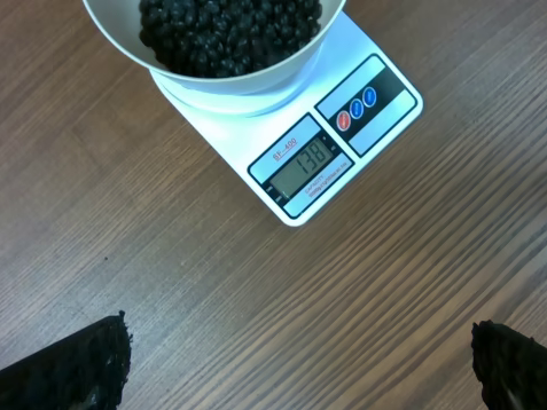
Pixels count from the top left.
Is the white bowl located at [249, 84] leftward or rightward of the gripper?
left
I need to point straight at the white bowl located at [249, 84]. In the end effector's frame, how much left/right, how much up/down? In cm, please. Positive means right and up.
[-3.8, 4.0]
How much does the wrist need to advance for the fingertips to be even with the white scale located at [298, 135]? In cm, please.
21.7
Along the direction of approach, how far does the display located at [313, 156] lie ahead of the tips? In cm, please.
21.2
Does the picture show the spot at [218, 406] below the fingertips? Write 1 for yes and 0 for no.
1
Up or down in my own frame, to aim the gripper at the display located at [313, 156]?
down
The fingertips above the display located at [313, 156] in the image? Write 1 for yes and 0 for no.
0
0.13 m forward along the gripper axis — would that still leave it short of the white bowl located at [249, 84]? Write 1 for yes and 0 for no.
1
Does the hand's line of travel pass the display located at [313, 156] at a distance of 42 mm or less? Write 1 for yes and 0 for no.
1
